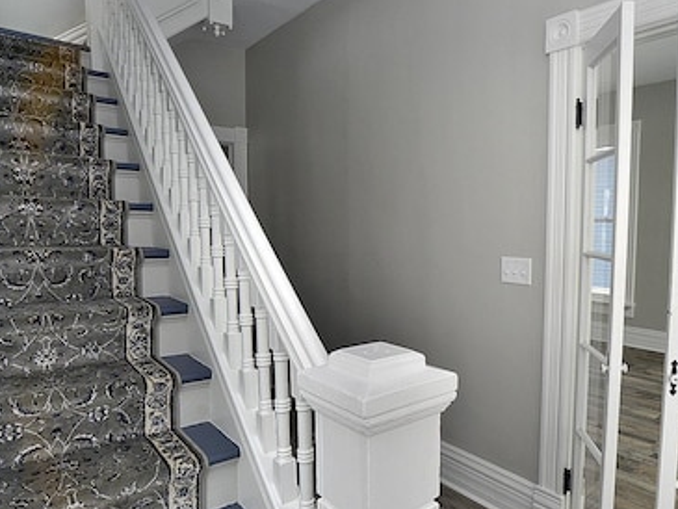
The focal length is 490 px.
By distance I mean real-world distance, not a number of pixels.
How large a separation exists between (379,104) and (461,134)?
68 centimetres

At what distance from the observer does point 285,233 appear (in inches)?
151

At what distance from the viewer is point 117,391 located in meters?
1.69

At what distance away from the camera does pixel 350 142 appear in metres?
3.11

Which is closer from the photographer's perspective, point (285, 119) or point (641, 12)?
point (641, 12)

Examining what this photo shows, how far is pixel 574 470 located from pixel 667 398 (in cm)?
64

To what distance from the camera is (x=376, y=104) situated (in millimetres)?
2861

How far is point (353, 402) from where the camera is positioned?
33.7 inches

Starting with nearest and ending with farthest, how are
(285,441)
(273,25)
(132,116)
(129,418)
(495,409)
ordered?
(285,441) → (129,418) → (495,409) → (132,116) → (273,25)

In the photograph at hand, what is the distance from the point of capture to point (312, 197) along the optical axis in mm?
3515

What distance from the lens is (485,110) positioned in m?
2.19

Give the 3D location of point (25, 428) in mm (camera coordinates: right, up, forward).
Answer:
(-868, -498, 1564)

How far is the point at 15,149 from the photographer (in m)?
2.62

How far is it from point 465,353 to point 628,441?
1.38 m

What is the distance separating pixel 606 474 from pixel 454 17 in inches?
82.2

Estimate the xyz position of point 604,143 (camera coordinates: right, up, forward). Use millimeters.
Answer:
(969, 403, 1653)

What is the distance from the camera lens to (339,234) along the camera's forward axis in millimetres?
3257

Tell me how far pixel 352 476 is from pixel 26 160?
2212mm

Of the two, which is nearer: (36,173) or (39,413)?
(39,413)

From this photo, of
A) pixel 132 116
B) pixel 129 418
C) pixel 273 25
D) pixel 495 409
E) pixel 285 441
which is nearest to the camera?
pixel 285 441

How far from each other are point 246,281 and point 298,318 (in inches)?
14.9

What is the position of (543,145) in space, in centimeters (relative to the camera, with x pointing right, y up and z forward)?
(86, 46, 195)

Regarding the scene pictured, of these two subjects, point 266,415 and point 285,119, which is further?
point 285,119
